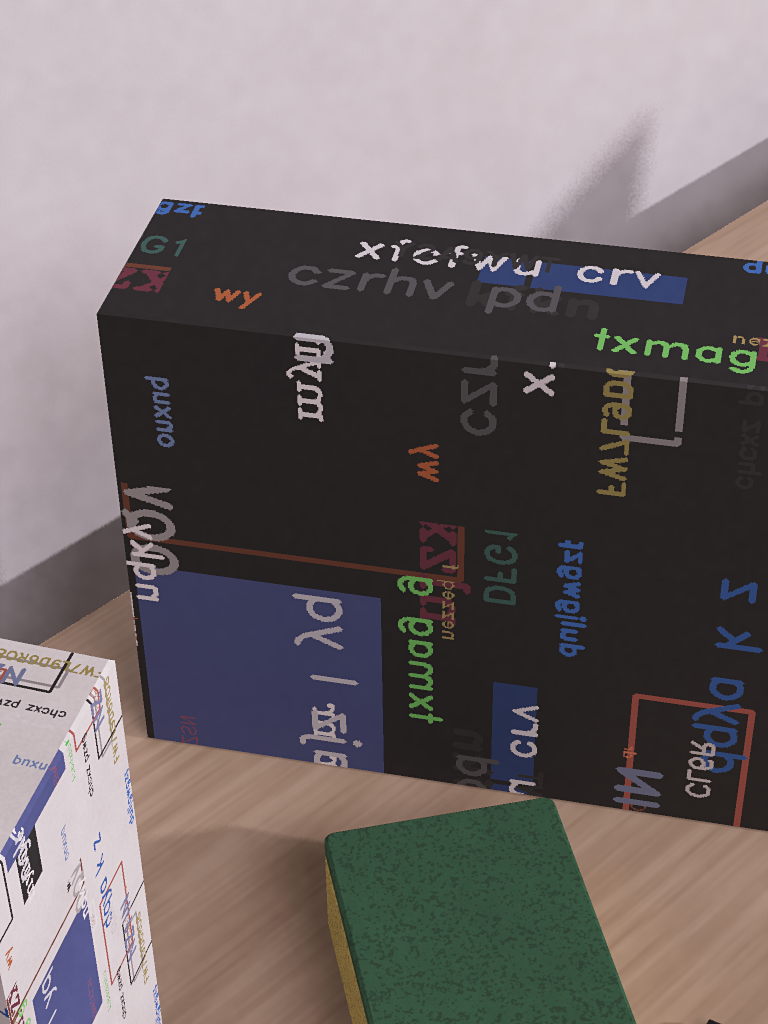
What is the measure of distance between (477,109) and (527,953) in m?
0.396

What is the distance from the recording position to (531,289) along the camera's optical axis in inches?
22.26

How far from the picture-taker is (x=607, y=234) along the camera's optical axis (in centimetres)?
94.2

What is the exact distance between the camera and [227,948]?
59.9cm

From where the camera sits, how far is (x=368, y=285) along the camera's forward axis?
56.8cm

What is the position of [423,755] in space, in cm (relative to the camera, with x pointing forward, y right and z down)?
(64.1, 1.2, 7.5)

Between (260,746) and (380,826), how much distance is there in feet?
0.266

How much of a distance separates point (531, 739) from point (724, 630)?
0.248 feet

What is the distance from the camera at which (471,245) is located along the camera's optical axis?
0.583 meters

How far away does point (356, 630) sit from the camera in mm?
614

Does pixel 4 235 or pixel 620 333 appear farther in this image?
pixel 4 235

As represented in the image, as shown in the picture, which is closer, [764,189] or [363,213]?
[363,213]

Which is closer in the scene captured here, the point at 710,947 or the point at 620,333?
the point at 620,333

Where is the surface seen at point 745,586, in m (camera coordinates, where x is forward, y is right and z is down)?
(0.572, 0.099, 0.020)

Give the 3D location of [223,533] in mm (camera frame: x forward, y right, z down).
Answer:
(601, -46, 6)

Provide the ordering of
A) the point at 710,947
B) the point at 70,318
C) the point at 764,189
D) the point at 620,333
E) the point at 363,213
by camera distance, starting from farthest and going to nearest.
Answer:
the point at 764,189 > the point at 363,213 > the point at 70,318 > the point at 710,947 > the point at 620,333

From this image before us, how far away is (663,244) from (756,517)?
0.444 m

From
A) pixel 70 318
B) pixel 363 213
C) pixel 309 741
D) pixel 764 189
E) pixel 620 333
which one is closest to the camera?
pixel 620 333

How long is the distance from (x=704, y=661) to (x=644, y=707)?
0.026m

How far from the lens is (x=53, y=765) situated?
1.206 ft

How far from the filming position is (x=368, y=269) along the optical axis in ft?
1.884

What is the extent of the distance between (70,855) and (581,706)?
258 mm

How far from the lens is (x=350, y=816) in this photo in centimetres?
63.7
